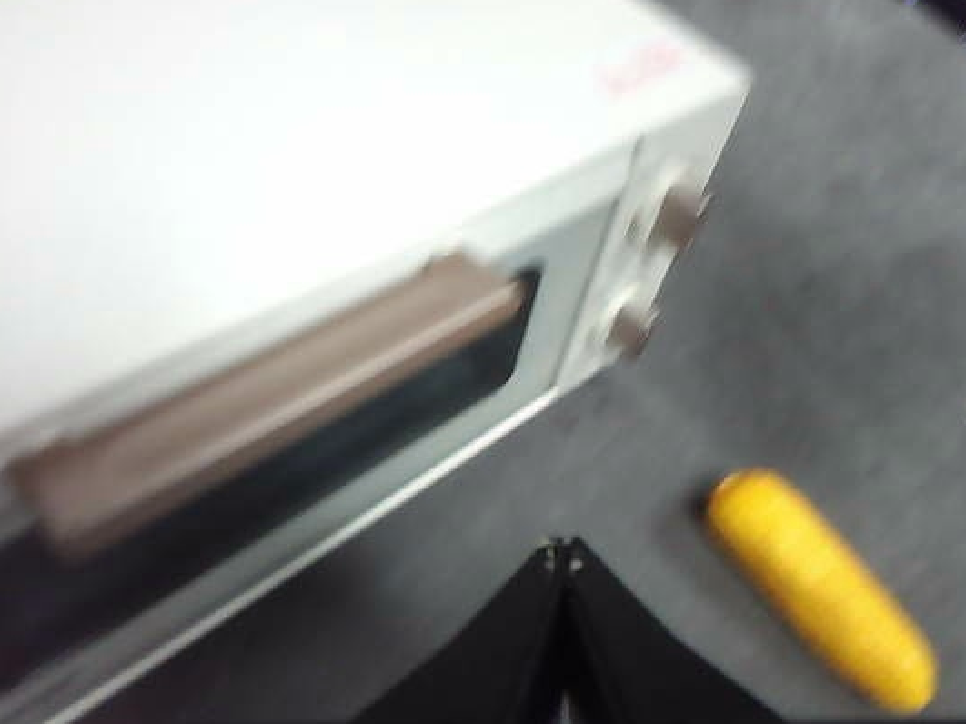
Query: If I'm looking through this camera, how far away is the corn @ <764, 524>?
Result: 40.3 centimetres.
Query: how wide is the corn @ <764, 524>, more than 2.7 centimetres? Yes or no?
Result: Yes.
